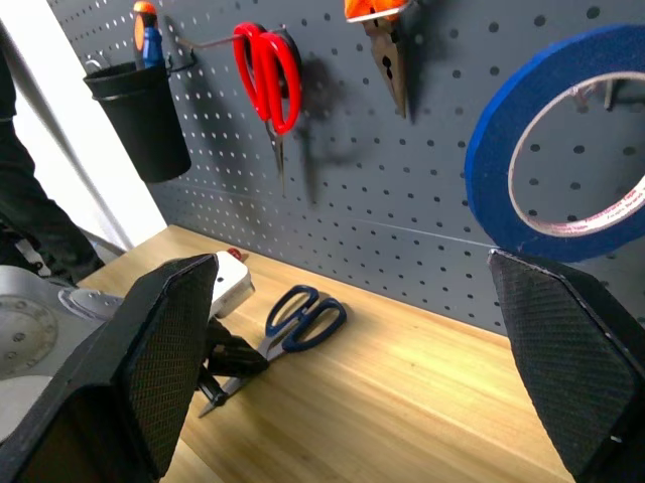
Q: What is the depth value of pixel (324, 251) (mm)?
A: The depth is 478 mm.
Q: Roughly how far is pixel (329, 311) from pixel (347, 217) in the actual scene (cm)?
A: Just about 11.3 cm.
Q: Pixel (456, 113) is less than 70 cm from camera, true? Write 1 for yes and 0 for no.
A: 1
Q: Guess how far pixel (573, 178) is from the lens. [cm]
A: Somewhere near 24.4 cm.
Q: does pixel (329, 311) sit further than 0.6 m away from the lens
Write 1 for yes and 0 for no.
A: 0
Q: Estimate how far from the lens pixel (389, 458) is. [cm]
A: I'd estimate 30.0 cm.
